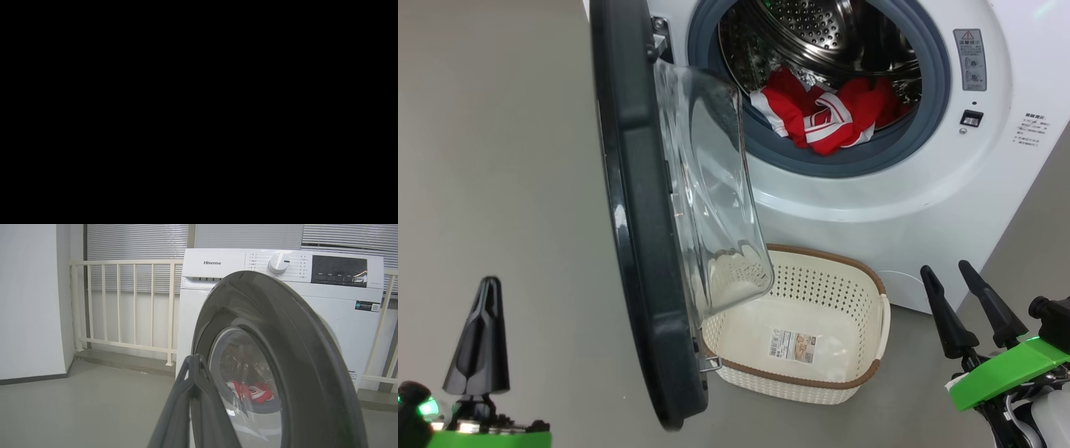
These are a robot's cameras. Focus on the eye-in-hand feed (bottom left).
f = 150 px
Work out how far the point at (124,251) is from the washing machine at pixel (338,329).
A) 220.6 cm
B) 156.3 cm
B

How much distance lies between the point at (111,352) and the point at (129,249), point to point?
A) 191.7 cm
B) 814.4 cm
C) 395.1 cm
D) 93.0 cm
D

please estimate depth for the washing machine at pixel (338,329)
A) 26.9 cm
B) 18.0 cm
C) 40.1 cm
C

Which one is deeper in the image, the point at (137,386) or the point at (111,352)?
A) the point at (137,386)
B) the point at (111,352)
B

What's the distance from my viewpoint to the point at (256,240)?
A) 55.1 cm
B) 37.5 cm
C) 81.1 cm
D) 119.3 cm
D

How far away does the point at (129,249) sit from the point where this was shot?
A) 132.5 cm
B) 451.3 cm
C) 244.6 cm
A

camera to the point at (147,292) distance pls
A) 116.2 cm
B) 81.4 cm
A

